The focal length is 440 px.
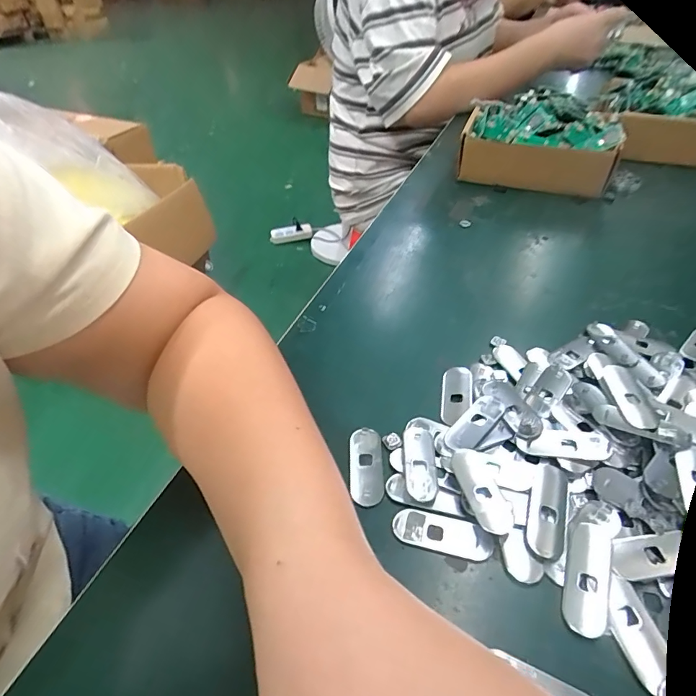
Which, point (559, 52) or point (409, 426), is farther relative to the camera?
point (559, 52)

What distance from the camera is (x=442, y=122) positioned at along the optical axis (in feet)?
2.416

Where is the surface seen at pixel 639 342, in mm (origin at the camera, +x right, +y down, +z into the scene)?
(213, -4, 322)

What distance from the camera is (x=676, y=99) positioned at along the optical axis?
538mm

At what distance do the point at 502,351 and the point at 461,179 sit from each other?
0.284 m

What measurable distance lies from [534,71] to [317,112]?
183.4 cm

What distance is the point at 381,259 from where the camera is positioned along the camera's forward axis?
42.3cm

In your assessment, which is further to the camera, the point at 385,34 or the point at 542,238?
the point at 385,34

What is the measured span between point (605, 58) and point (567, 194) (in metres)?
0.575

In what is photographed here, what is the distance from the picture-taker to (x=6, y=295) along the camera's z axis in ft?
0.579

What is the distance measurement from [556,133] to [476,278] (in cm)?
21.1

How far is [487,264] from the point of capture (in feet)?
1.293

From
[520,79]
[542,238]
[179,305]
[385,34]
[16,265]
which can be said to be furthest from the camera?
[520,79]

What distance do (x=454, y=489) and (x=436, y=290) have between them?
230 mm

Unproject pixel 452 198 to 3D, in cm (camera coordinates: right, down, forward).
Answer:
(11.4, -16.4, 48.5)

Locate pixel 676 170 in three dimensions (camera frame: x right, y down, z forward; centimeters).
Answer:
(40.5, -21.9, 54.5)

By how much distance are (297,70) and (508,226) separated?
87.57 inches

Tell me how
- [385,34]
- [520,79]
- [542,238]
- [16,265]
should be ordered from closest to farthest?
[16,265] < [542,238] < [385,34] < [520,79]

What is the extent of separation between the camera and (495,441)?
0.868 ft

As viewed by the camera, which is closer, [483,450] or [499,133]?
[483,450]

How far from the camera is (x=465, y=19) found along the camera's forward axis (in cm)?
69.1

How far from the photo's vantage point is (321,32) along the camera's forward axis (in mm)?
1100

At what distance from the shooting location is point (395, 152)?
83.0 centimetres
